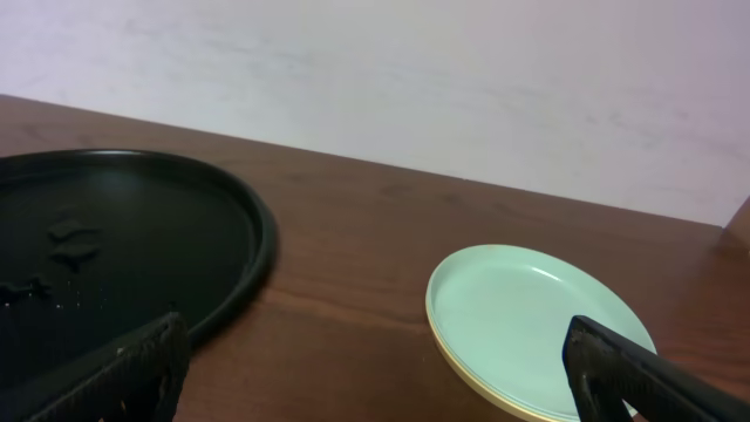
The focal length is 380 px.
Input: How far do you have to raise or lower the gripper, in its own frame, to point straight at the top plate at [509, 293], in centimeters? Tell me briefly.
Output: Move the gripper 15.9 centimeters down.
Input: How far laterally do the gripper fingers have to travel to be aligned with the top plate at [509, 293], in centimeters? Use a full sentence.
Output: Taken left-right from the claw, the top plate at [509, 293] is located 13.4 centimeters right.
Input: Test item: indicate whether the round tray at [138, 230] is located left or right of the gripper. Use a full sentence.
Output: In this image, the round tray at [138, 230] sits on the gripper's left.
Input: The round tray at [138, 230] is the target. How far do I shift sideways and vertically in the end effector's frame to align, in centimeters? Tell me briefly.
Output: Go 23.6 centimeters left and 10.6 centimeters down.
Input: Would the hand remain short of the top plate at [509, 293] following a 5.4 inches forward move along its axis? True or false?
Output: true
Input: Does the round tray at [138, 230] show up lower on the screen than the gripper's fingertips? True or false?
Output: False.
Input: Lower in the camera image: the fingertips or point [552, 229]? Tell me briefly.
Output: The fingertips are lower in the camera image.
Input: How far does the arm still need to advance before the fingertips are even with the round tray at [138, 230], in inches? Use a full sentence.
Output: The remaining forward travel before the fingers are even with the round tray at [138, 230] is 10.4 inches.
